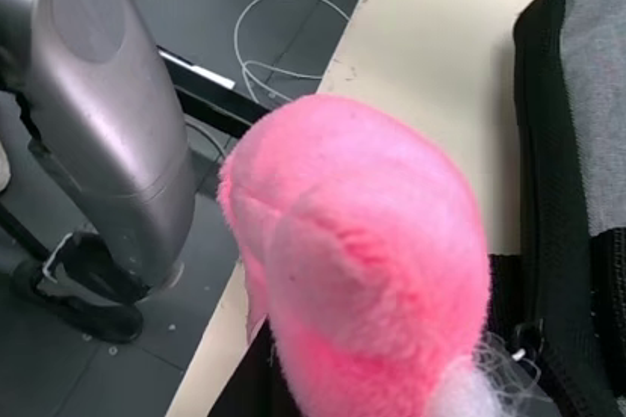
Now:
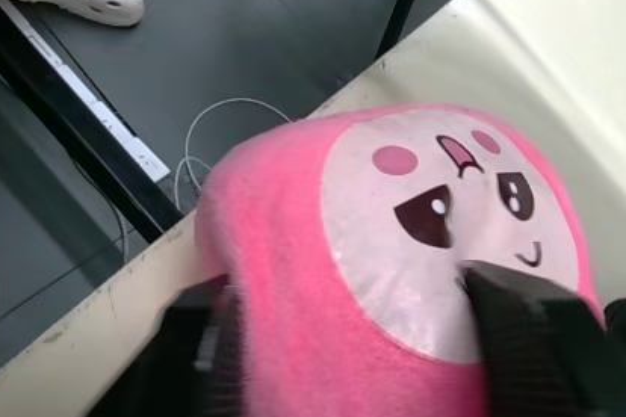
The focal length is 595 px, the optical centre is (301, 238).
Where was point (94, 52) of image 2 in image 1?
hidden
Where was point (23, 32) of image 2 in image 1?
hidden
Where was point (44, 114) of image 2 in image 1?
hidden
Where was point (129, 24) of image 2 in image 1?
out of view
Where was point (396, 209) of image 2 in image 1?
out of view
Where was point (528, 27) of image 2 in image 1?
out of view
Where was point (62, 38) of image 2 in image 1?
hidden
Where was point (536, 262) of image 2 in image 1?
out of view
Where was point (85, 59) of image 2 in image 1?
hidden
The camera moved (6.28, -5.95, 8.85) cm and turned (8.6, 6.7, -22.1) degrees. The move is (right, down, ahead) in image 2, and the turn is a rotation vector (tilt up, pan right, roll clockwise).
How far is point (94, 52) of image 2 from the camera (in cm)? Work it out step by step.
Match in image 1: hidden, so can't triangulate
Depth ≈ 102.2 cm
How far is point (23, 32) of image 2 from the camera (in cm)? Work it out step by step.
Match in image 1: hidden, so can't triangulate
Depth ≈ 90.5 cm
